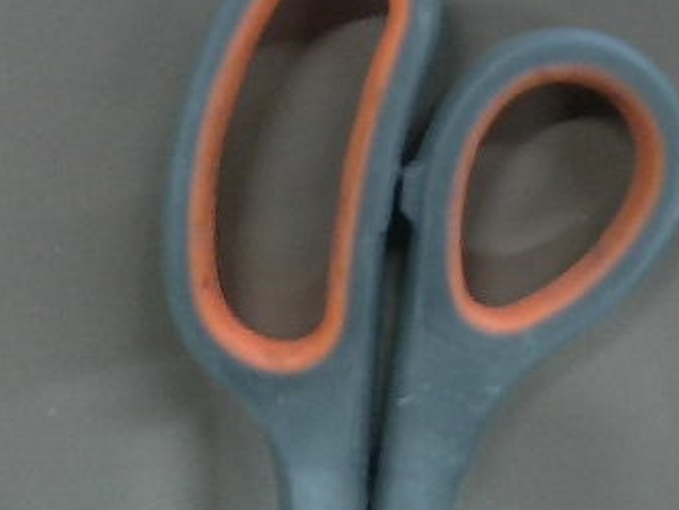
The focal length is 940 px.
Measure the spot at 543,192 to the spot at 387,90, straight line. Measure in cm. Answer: 3.1 cm
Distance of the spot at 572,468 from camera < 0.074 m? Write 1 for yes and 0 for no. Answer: 0
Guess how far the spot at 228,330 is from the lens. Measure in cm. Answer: 14.5 cm
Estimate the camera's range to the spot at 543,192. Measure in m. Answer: 0.150 m
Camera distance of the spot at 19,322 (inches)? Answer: 6.0 in
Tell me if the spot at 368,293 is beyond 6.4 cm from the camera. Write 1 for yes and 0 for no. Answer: 1
